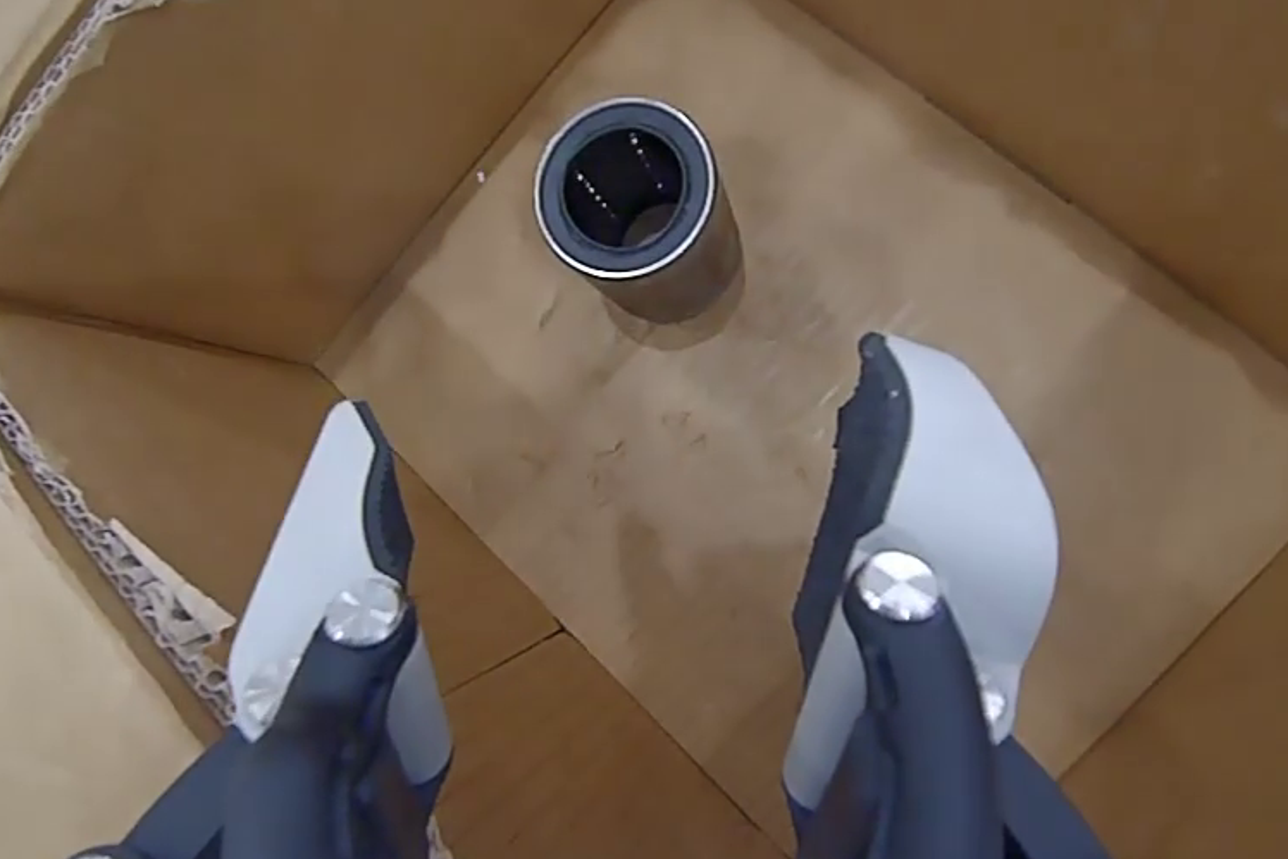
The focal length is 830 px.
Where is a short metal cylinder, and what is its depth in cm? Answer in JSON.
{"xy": [627, 193], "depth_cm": 26.5}
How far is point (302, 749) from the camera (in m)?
0.075
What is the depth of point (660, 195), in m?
0.275
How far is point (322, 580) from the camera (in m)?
0.094
